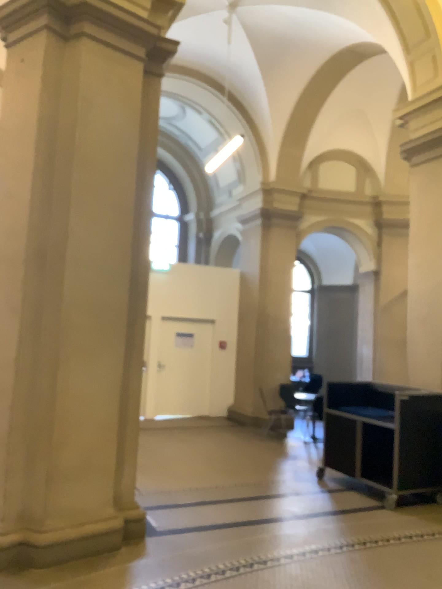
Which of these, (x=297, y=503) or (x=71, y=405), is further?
(x=297, y=503)

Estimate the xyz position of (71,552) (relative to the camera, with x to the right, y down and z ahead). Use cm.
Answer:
(-107, 189, 356)

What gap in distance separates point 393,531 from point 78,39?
4.87 metres

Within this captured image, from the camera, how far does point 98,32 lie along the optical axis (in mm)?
3932

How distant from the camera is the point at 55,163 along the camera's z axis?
3781 mm

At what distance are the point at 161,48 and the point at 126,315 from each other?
236cm

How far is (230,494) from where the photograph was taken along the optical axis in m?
4.97

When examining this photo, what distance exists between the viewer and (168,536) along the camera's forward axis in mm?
4008

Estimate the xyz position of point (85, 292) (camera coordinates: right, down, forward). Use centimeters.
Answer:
(-104, 3, 383)

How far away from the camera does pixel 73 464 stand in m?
3.70

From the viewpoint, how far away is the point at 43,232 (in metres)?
3.77

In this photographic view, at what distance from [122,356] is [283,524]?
6.78 feet

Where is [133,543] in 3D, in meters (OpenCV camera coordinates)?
(-0.67, 1.98, 3.85)

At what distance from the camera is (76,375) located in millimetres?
3762

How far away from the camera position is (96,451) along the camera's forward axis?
3840 millimetres

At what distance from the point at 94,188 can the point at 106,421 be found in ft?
6.01

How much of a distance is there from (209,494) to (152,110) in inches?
145

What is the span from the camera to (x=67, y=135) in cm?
379

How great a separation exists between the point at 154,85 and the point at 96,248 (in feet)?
5.37
